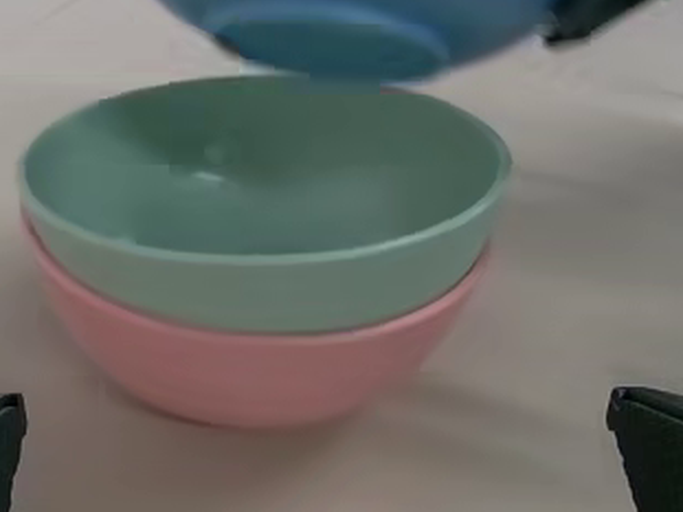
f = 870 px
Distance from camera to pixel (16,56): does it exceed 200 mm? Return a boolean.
true

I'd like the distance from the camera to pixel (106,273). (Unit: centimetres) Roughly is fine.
around 20 cm

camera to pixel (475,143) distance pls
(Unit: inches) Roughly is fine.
around 10 in

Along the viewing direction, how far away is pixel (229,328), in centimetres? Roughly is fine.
around 20 cm

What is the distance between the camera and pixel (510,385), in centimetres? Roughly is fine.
around 27 cm

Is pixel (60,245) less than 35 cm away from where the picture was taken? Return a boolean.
true

